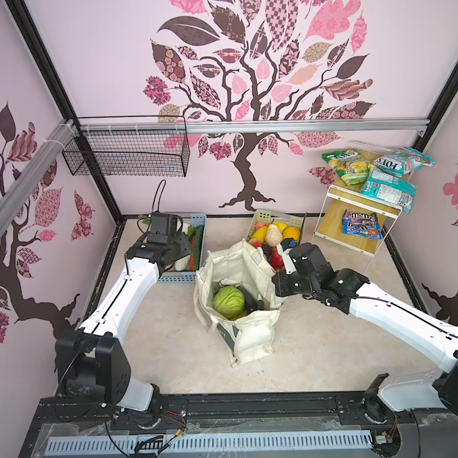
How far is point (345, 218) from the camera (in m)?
0.983
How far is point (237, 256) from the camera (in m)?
0.857
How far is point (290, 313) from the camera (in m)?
0.947
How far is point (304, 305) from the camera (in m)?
0.969
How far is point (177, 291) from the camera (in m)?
0.993
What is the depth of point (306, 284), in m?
0.643
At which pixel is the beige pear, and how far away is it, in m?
(273, 236), 1.049 m
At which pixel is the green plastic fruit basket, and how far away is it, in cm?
(289, 219), 112.8 cm
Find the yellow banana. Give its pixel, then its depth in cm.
(260, 234), 109.6 cm
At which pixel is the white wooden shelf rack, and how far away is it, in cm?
(349, 216), 98.3 cm
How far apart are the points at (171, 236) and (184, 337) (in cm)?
39.9
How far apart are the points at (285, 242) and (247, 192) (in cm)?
53.7
